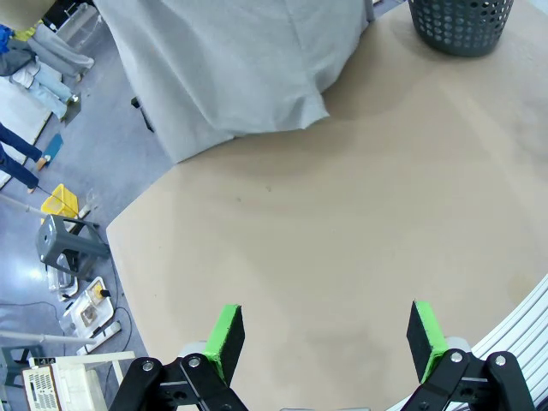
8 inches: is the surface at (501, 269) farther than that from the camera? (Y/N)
Y
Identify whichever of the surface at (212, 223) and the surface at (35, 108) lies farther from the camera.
the surface at (35, 108)
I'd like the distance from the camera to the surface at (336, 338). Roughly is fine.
17 inches
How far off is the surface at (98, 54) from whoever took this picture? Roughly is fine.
111 inches
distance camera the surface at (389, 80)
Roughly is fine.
20 inches
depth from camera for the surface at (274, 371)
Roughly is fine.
17 inches
